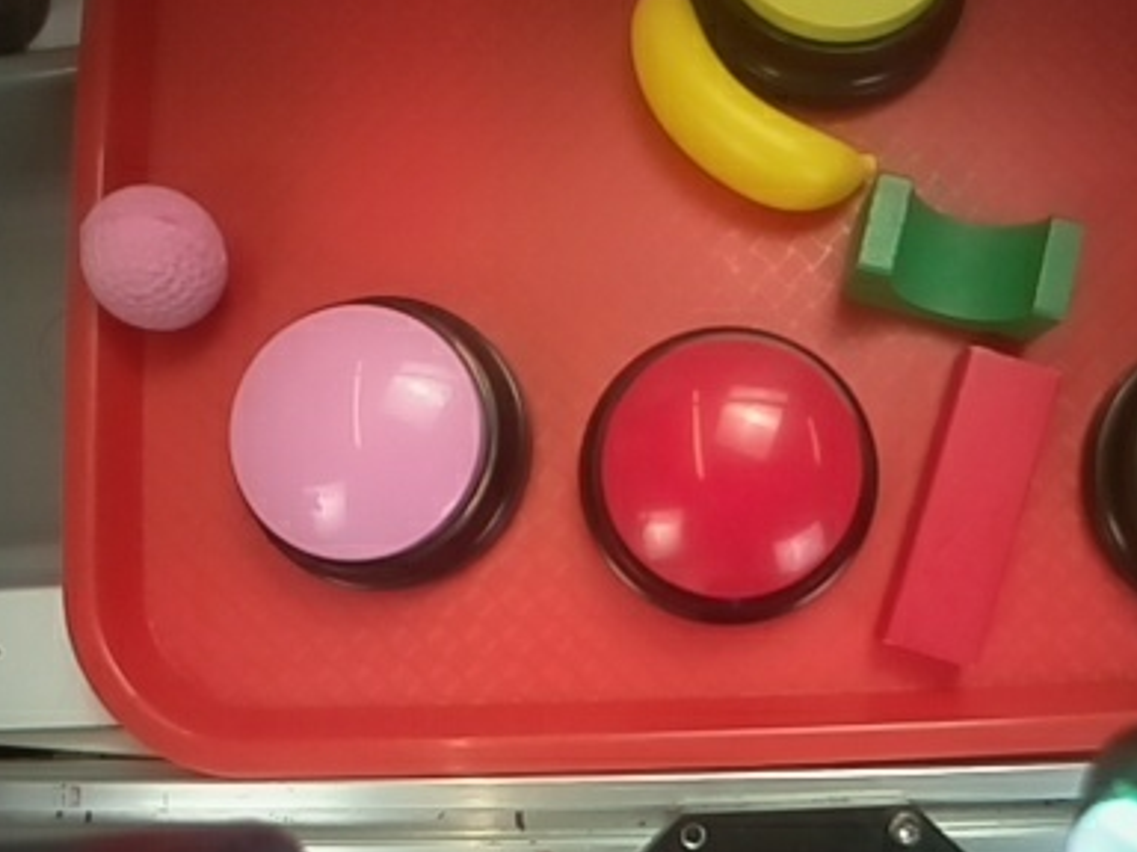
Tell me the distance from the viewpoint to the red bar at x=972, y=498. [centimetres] 28.5 centimetres
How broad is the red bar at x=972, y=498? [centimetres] 2.9 centimetres
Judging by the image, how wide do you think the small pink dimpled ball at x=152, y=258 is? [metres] 0.040 metres
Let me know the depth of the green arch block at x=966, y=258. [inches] 11.3 inches
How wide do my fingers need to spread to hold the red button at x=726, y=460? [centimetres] 8.2 centimetres
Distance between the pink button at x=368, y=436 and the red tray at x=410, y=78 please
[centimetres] 12.3 centimetres
